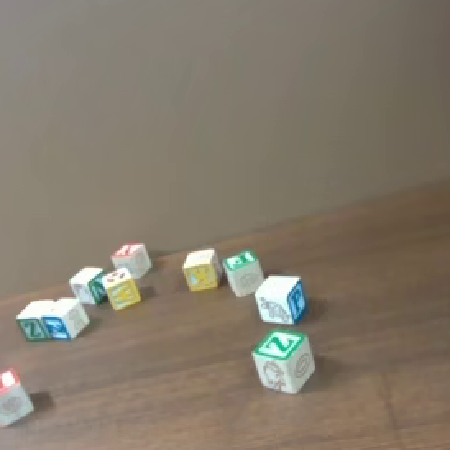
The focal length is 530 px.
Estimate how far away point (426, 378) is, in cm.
34.8
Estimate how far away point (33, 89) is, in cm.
57.0
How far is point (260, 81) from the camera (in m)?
0.56
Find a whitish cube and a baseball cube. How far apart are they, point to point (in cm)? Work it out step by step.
Whitish cube: pixel (243, 266), depth ≈ 50.0 cm
Baseball cube: pixel (283, 357), depth ≈ 36.2 cm
Gap across the image ≈ 6.0 cm
Depth gap = 50.0 - 36.2 = 13.8 cm
Total distance = √(gap across the image² + depth gap²) = √(6.0² + 13.8²) = 15.0 cm
